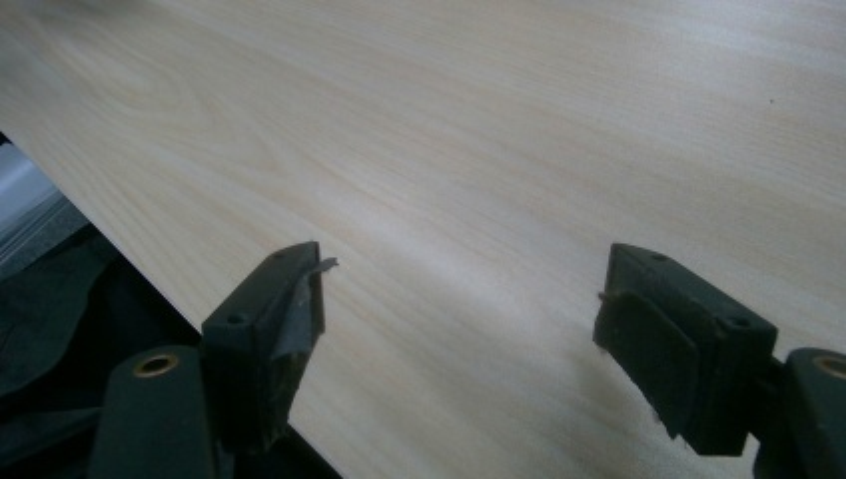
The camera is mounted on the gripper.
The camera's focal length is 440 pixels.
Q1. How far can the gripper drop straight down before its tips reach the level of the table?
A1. 27 millimeters

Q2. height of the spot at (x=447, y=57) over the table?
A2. 0 millimeters

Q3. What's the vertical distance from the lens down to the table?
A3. 129 millimeters

